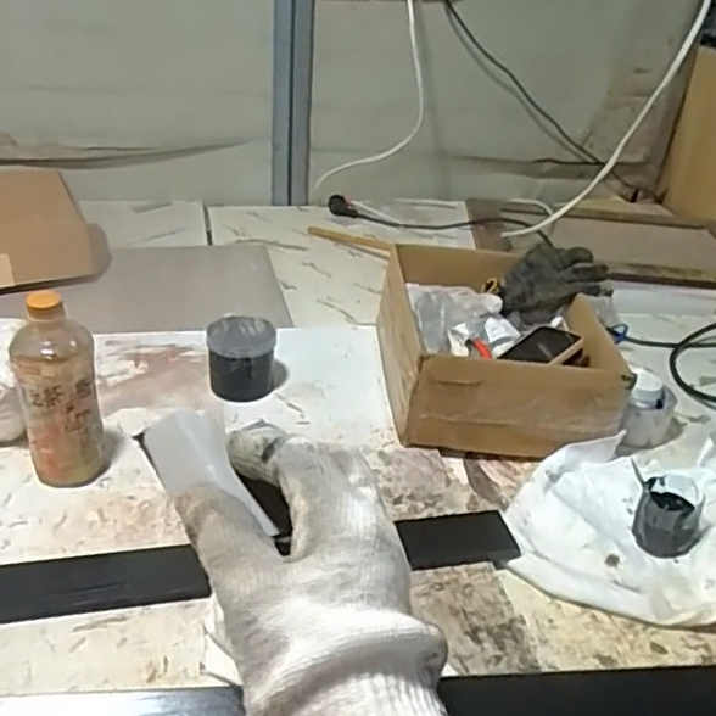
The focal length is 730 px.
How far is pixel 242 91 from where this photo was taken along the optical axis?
137.5 centimetres

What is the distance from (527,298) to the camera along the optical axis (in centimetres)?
97.8

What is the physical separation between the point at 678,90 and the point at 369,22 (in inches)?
27.92

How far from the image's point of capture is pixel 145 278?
1.29 meters

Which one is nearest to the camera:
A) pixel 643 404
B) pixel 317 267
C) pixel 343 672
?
pixel 343 672

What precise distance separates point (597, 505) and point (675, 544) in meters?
0.09

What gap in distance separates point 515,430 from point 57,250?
29.46 inches

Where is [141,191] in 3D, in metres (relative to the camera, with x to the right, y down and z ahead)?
(-0.441, -0.339, 1.496)

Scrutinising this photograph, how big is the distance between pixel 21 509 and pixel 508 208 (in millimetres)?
1032

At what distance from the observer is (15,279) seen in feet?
3.62

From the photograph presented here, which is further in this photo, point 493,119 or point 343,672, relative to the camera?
point 493,119

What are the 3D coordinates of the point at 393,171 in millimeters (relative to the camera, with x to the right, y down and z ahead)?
(75, -393, 1541)

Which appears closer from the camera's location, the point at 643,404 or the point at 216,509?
the point at 216,509

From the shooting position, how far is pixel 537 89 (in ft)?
4.88

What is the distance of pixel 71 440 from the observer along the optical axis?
71.5 centimetres

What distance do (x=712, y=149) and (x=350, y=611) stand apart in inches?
61.05

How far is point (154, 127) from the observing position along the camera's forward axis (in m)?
1.45

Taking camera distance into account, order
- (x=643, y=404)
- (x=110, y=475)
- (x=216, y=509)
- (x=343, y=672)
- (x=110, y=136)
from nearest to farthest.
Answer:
(x=343, y=672) < (x=216, y=509) < (x=110, y=475) < (x=643, y=404) < (x=110, y=136)

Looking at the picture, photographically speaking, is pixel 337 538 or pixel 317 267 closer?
pixel 337 538

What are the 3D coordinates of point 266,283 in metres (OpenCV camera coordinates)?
(-0.161, -0.131, 1.281)

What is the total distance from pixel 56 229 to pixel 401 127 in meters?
0.68

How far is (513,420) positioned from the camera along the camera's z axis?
821mm

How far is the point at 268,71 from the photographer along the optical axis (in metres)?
1.38
